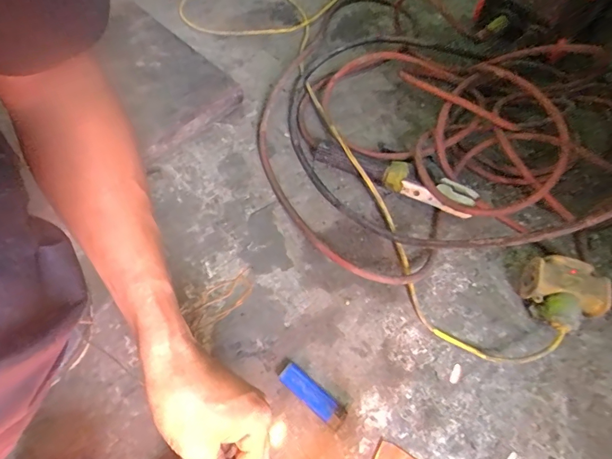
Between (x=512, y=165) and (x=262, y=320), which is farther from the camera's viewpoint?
(x=512, y=165)

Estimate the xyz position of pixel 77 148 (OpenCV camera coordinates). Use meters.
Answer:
(-0.175, -0.062, 0.312)

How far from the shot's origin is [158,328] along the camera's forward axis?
1.011 ft

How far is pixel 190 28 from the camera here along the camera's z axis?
72.6 cm

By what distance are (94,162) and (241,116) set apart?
346 mm

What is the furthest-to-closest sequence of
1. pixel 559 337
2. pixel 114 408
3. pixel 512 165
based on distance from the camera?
pixel 512 165 > pixel 559 337 > pixel 114 408

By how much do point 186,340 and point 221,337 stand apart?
6.12 inches

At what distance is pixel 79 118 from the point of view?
1.029ft

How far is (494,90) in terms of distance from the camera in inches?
27.62

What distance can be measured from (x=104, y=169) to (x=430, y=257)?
383mm

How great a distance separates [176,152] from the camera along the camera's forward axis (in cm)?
59.7

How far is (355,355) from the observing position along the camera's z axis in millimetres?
466

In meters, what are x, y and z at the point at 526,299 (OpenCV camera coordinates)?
(0.274, 0.087, 0.505)

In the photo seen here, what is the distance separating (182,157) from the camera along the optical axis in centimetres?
59.6

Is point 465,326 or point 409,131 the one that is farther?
point 409,131

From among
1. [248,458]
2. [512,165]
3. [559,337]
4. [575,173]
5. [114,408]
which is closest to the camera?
[248,458]

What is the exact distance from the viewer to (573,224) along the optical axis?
380mm

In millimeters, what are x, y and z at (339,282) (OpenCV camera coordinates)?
(42, 66, 508)

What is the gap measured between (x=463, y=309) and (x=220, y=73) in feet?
1.60

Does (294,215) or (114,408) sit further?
(294,215)

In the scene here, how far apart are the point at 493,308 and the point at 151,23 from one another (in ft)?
2.25

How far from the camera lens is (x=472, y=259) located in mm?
538

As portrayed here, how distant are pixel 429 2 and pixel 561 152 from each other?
0.43m
